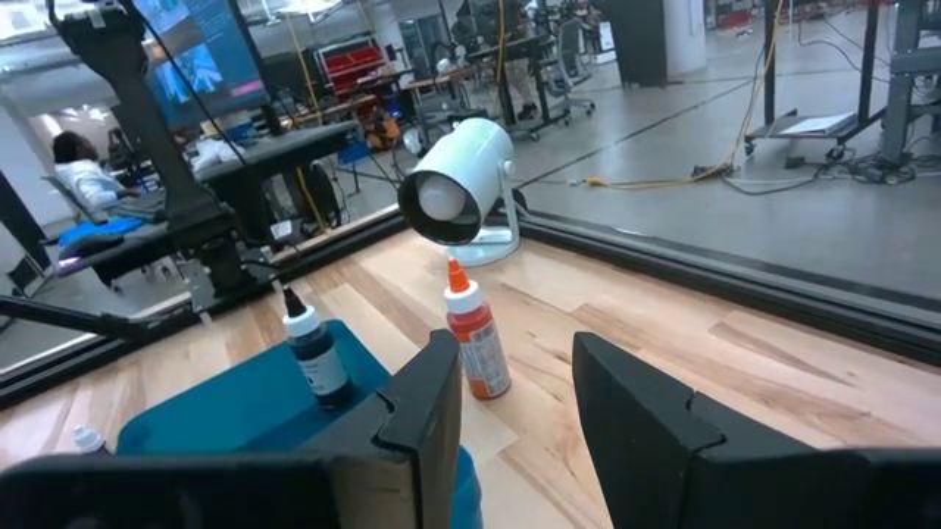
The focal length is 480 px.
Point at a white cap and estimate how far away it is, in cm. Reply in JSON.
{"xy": [90, 441], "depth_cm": 42.8}
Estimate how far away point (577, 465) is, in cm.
31.5
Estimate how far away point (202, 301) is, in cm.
70.3
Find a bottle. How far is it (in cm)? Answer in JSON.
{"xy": [472, 324], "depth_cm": 36.0}
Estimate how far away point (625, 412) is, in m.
0.077
